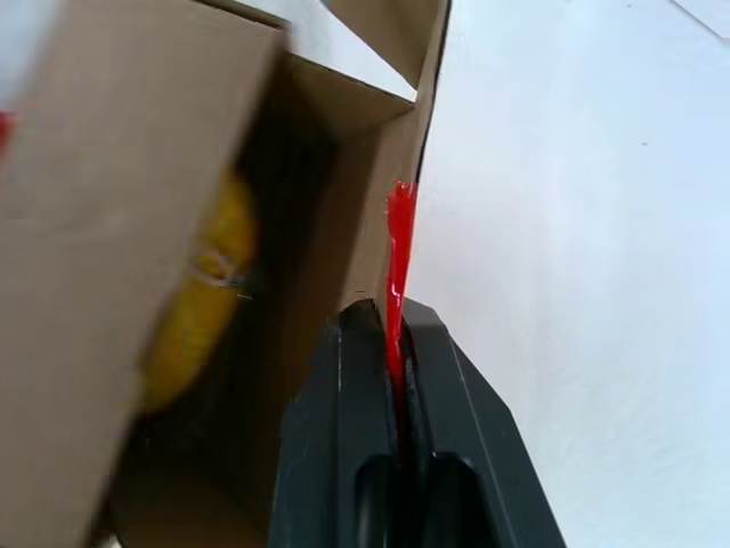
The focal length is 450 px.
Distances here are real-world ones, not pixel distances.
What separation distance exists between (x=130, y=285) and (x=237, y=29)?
61 millimetres

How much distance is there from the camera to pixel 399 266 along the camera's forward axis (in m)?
0.074

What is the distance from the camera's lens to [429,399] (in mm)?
61

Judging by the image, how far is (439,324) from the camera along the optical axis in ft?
0.240

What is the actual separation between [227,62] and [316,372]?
73mm

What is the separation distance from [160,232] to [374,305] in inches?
1.78

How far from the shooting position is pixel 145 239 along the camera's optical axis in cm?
8.8

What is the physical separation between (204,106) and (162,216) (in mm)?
26

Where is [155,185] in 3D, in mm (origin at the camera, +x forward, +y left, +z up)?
(90, 41, 18)

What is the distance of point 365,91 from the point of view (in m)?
0.130

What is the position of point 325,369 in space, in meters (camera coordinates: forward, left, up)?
(0.065, 0.005, -0.014)

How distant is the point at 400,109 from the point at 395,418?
0.095m

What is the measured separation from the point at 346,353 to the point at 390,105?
8.8cm

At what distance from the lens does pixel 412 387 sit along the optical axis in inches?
2.53

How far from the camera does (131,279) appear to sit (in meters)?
0.087

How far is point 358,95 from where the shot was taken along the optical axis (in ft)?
0.435

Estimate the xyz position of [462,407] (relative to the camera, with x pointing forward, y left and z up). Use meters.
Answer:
(0.061, -0.014, -0.018)

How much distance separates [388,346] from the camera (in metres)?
0.069
